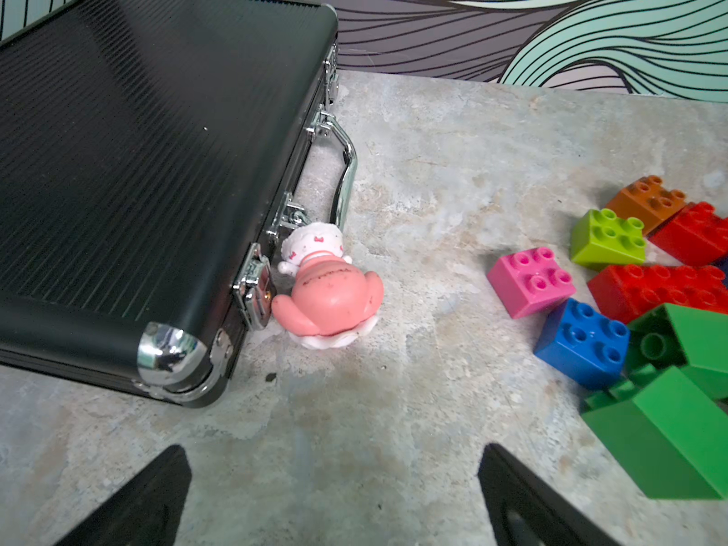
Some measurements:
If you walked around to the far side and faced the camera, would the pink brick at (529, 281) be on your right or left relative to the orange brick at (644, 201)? right
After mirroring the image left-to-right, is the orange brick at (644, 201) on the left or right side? left
